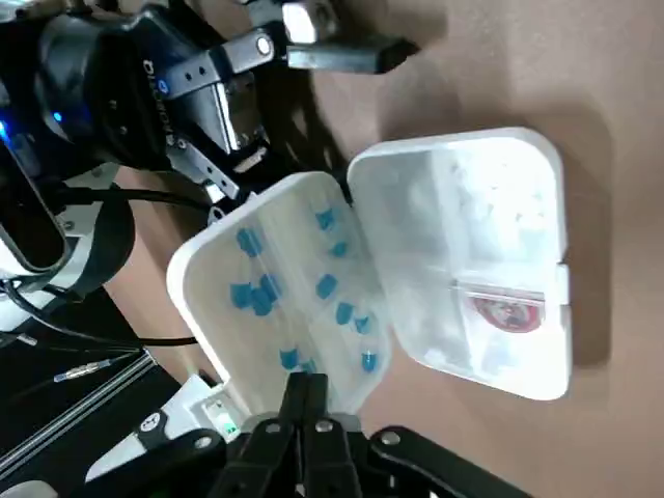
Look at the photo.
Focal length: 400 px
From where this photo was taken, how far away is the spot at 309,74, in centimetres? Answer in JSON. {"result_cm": 17.6}
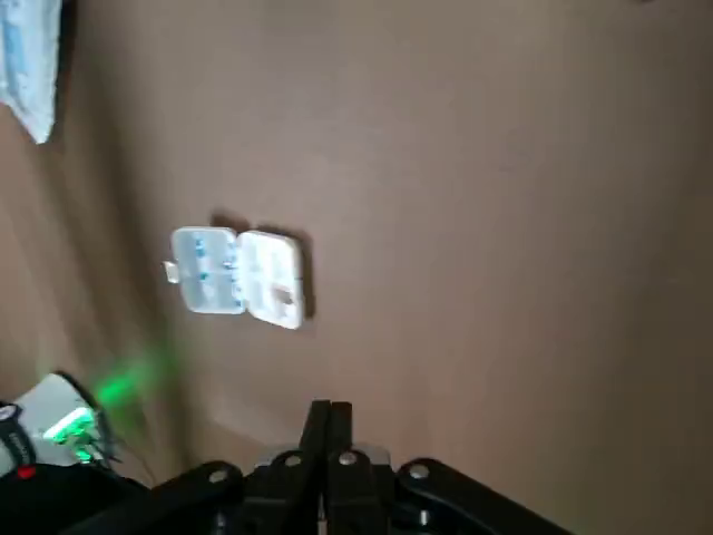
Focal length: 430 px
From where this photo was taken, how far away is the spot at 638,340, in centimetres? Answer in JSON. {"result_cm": 34.2}
